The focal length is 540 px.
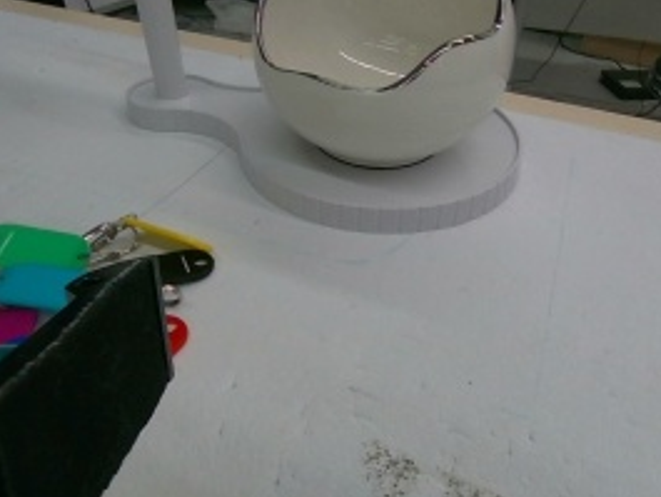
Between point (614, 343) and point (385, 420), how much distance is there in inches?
4.04

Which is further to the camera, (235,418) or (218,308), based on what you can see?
(218,308)

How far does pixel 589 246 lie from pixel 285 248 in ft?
0.49

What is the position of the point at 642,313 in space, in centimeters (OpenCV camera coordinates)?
(13.6, 2.8, 22.7)

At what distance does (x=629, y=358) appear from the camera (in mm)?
208

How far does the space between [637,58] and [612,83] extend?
7.64 inches

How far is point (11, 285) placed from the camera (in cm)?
22.0

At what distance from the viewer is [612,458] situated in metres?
0.17

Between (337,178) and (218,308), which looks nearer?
(218,308)

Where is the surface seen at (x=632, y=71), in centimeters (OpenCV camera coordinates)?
(117.2, -68.9, 202.9)

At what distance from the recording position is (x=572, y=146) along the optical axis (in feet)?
1.12

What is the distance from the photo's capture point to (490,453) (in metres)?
0.18

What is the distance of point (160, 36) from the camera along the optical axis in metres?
0.34

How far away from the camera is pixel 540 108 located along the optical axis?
0.40m

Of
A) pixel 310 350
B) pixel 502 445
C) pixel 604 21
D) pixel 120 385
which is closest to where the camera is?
pixel 120 385

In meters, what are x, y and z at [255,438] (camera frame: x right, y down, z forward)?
(-0.025, 0.064, 0.184)

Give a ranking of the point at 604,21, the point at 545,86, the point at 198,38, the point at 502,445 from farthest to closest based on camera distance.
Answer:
the point at 545,86 > the point at 604,21 > the point at 198,38 > the point at 502,445

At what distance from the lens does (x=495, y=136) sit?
1.051 ft

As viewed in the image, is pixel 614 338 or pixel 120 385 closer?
pixel 120 385

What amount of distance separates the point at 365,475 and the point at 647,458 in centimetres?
9.6

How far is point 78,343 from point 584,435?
17.2cm

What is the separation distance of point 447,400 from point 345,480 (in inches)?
1.88

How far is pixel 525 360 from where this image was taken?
0.682ft
